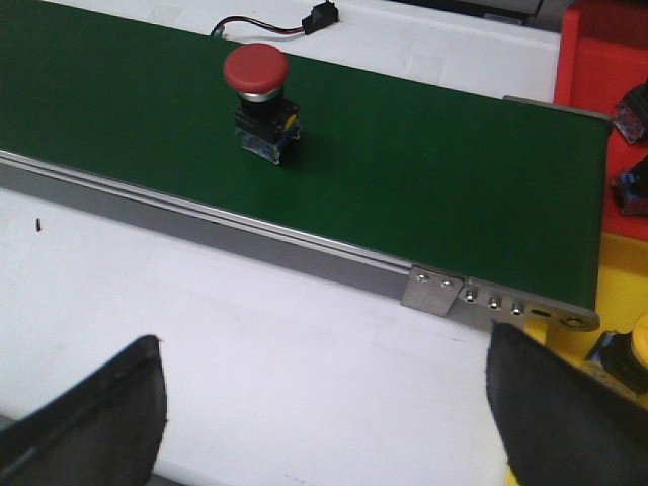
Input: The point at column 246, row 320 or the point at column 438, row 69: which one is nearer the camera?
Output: The nearer one is the point at column 246, row 320.
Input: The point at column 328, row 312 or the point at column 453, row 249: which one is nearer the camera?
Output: The nearer one is the point at column 453, row 249.
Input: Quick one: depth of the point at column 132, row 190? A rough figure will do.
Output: The depth is 348mm.
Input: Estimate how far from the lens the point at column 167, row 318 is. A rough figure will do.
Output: I'd estimate 374mm.
